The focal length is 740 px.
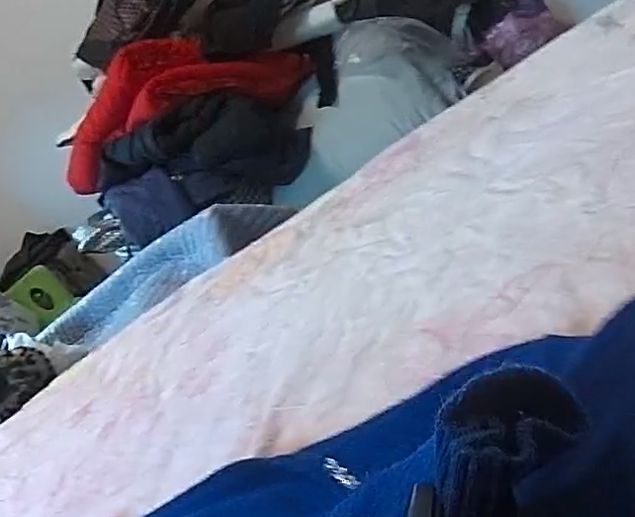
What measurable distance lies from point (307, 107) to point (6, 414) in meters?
1.27

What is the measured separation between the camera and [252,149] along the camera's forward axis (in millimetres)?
1784

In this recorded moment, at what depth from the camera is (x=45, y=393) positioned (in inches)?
31.29

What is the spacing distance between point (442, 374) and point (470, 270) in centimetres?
8.8

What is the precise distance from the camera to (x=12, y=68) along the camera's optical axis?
2657mm

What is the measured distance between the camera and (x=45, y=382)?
36.12 inches

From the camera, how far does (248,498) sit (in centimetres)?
29.1

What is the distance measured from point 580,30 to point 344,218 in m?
0.24

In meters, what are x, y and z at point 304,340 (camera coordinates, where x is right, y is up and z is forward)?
(-0.008, -0.046, 0.417)

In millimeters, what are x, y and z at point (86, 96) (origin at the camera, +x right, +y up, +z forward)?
(-873, 603, 2622)

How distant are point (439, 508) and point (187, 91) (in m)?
1.75

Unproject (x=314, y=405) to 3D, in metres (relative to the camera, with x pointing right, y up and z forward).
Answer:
(-0.002, -0.069, 0.344)

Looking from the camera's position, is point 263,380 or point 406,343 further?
point 263,380

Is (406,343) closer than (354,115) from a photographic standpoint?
Yes

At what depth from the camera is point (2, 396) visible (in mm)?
871

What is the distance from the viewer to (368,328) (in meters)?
0.37

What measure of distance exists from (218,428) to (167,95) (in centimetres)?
147.8

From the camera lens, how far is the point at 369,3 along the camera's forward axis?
86.17 inches

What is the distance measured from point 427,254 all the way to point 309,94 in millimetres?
1597

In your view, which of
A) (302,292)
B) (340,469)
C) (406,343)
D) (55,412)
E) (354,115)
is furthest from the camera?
(354,115)

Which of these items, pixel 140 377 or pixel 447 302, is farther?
pixel 140 377

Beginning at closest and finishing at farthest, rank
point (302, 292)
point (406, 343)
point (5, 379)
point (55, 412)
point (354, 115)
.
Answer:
point (406, 343), point (302, 292), point (55, 412), point (5, 379), point (354, 115)

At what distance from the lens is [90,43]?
2.05m
